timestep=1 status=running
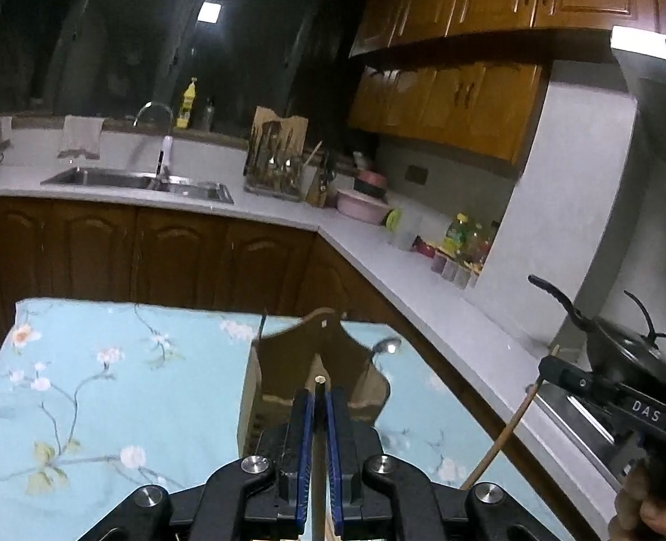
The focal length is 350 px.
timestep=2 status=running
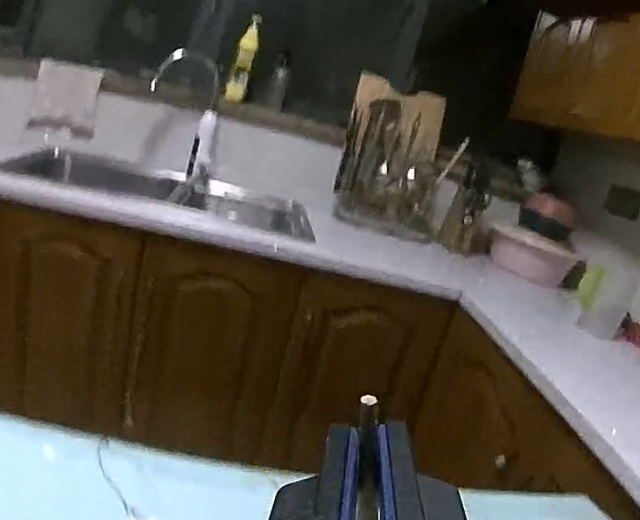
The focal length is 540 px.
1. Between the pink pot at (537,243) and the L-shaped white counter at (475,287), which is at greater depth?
the pink pot
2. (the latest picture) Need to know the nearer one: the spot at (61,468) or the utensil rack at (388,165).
the spot at (61,468)
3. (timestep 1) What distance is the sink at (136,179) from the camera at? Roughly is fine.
1375 mm
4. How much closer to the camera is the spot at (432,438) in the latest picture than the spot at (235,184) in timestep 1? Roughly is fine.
561 mm
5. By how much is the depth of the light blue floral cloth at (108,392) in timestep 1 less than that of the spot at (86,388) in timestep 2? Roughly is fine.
831 mm
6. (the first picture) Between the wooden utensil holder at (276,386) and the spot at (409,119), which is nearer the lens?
the wooden utensil holder at (276,386)
